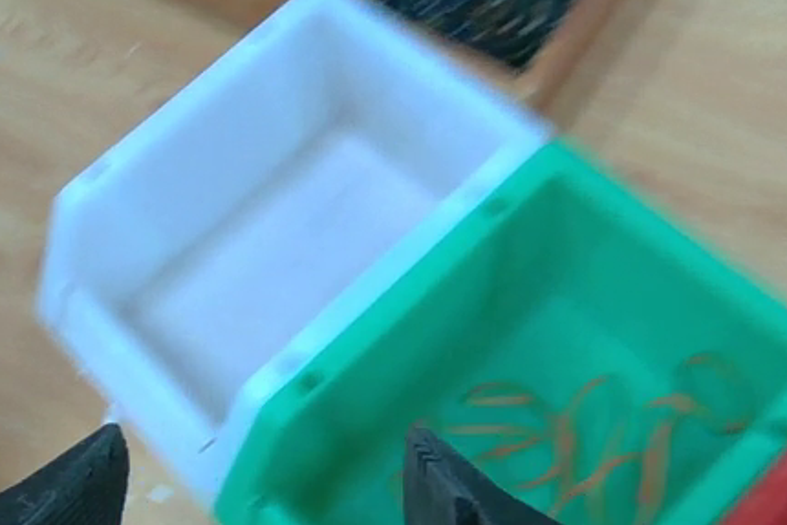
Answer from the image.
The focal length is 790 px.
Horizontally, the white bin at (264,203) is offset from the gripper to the left.
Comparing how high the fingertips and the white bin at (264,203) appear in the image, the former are lower.
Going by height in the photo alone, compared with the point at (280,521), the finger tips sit higher.
